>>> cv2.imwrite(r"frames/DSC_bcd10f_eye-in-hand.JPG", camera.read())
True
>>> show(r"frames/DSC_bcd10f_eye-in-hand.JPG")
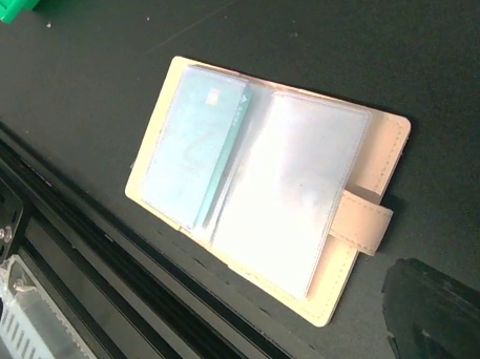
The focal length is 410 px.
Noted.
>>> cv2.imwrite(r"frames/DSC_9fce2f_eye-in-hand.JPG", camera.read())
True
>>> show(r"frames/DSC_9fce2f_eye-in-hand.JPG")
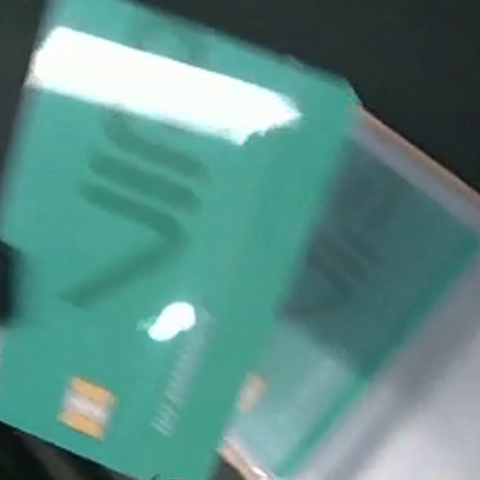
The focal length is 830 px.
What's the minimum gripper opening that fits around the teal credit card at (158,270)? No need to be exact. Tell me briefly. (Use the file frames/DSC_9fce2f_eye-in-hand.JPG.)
The physical width of the teal credit card at (158,270) comes out to 5 cm.
